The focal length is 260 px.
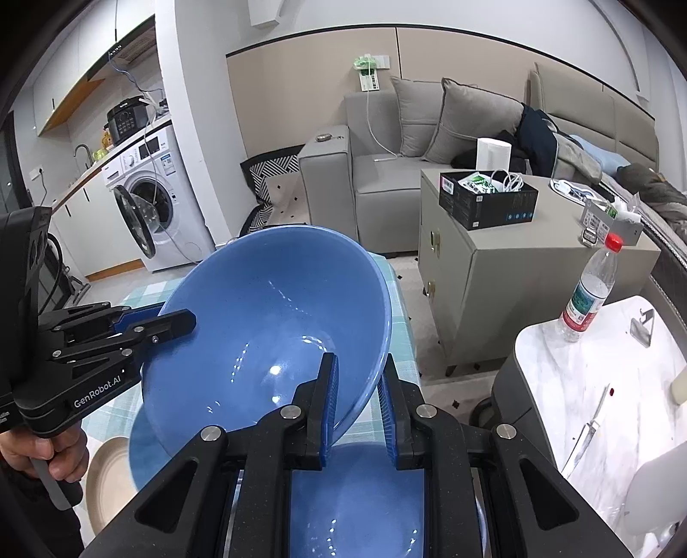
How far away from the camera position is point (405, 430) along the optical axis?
70mm

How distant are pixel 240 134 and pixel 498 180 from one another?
1599 mm

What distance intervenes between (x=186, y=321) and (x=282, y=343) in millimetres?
77

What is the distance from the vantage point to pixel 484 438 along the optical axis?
6.6 centimetres

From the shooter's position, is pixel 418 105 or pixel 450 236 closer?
pixel 450 236

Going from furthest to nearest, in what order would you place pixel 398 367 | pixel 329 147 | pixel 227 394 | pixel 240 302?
1. pixel 329 147
2. pixel 398 367
3. pixel 240 302
4. pixel 227 394

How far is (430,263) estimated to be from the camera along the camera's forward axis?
29.61 inches

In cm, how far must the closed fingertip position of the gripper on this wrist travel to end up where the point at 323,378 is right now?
3.8

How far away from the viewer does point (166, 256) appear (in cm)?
132.3

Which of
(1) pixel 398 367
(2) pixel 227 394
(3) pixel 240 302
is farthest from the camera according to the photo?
(1) pixel 398 367

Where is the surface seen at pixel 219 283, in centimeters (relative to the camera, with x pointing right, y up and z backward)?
(-10.7, 1.1, -18.7)

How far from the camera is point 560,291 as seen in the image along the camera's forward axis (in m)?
0.456

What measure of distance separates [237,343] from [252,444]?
14.8 centimetres

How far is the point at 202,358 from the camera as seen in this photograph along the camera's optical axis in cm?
16.9

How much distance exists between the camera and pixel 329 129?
1.217 metres

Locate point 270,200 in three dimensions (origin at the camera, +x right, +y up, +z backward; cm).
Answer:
(-60.5, 68.6, -170.4)

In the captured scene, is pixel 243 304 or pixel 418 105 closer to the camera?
pixel 243 304

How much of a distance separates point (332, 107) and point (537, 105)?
133.0cm

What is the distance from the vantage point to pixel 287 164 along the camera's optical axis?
1532mm

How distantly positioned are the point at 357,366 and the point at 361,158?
4.434 feet

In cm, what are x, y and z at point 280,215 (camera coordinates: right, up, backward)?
(-51.1, 55.1, -166.9)

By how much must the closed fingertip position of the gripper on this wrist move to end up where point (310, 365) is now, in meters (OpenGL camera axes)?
(-0.034, -0.014, -0.058)

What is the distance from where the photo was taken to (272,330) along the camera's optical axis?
0.661ft

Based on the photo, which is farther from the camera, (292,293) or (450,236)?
(450,236)

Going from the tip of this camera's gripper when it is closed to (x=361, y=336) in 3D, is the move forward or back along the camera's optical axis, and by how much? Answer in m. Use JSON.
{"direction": "forward", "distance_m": 0.025}

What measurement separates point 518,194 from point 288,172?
60.52 inches

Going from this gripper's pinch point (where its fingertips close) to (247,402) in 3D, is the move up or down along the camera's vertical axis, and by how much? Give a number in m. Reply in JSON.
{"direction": "down", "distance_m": 0.042}
